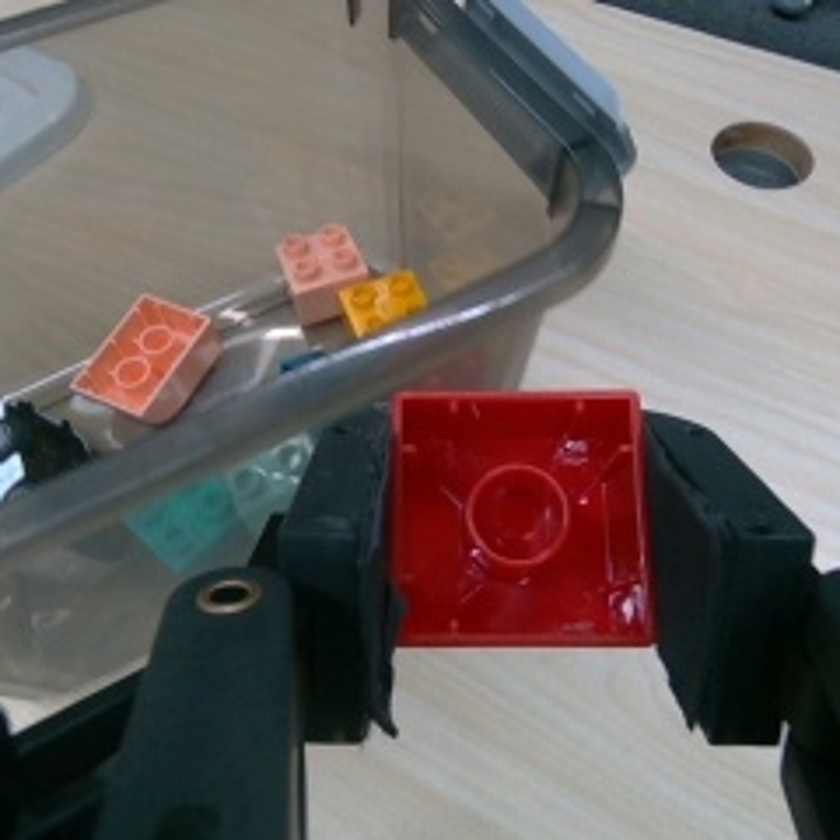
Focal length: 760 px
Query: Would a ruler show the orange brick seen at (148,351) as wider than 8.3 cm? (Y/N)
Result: N.
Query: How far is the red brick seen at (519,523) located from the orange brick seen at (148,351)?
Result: Around 22.8 cm.
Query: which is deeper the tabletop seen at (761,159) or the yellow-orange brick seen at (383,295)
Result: The tabletop.
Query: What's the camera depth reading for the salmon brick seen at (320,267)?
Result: Around 30.9 cm.
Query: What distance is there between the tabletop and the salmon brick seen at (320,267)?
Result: Around 24.1 cm.
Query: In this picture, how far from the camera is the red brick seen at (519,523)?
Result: Around 9.8 cm.
